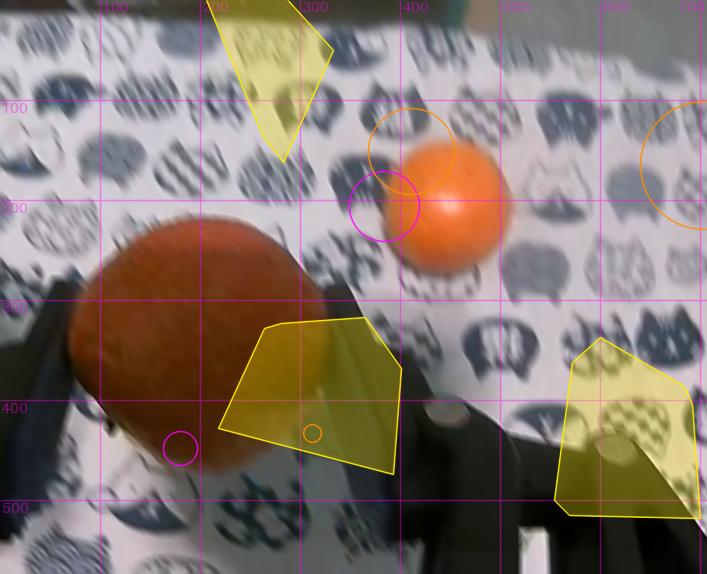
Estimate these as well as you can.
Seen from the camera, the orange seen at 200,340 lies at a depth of 3.4 in.
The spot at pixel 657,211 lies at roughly 12.6 in from the camera.
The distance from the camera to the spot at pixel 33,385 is 3.1 in.
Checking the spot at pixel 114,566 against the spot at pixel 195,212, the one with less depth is the spot at pixel 114,566.
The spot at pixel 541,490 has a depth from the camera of 3.1 in.
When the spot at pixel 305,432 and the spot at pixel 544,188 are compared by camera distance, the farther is the spot at pixel 544,188.
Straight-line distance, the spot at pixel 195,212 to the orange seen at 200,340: 9.3 in.
